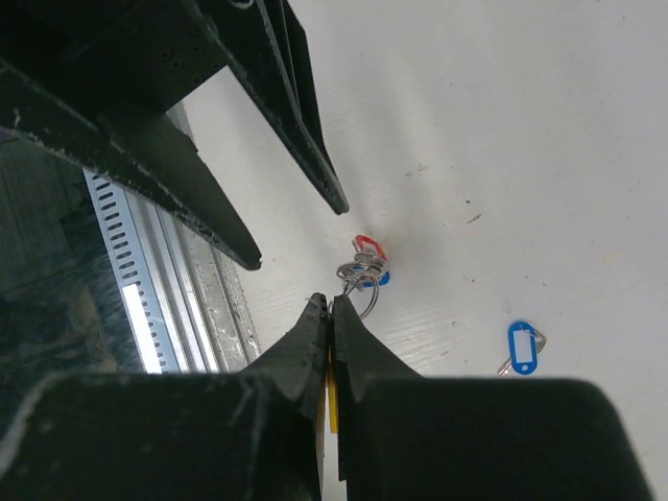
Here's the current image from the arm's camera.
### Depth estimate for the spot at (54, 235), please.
1044mm

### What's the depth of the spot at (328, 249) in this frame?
390mm

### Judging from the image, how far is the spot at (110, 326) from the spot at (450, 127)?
996mm

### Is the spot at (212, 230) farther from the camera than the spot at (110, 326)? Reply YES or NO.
NO

